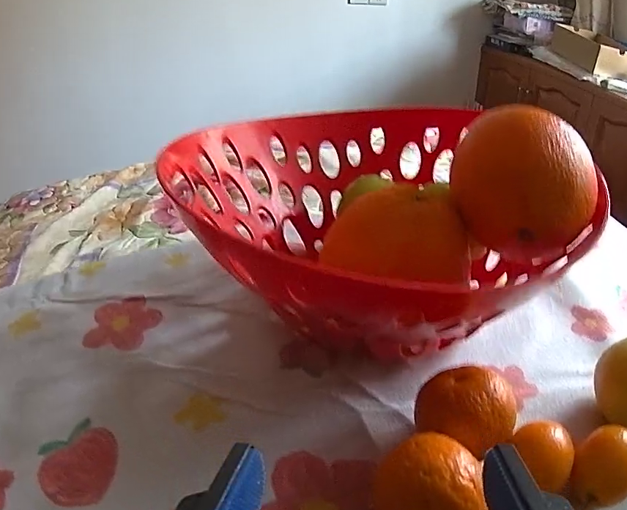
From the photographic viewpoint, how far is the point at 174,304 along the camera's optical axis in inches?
11.12

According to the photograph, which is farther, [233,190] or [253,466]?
[233,190]

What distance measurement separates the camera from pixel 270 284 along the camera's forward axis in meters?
0.169

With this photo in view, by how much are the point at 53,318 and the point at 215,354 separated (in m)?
0.133

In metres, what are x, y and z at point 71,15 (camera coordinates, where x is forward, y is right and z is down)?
(1.430, -0.988, -1.002)

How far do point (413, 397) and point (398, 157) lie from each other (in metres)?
0.192

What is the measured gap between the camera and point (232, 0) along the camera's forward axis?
1592 millimetres

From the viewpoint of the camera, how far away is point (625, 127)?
3.888ft

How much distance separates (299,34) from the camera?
173.7cm

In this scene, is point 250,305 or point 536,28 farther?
point 536,28

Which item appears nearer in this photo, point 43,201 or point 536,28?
point 43,201

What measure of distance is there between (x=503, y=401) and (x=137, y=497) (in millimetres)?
166

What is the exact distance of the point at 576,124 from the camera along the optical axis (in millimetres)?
1418

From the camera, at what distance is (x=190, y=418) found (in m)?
0.207

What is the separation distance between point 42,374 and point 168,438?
105 millimetres

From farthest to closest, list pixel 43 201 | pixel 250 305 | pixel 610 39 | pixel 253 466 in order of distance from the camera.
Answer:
pixel 610 39 > pixel 43 201 > pixel 250 305 > pixel 253 466

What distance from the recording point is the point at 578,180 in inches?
7.13

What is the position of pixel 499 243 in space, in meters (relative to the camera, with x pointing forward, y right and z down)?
(0.194, 0.085, -0.007)

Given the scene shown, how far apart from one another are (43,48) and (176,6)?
1.865 feet

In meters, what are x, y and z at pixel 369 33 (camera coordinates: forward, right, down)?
(1.783, 0.208, -0.975)

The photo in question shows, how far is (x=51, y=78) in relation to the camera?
1.549m

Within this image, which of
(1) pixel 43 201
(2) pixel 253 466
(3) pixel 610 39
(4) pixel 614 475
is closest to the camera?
(2) pixel 253 466

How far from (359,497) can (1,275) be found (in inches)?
34.20
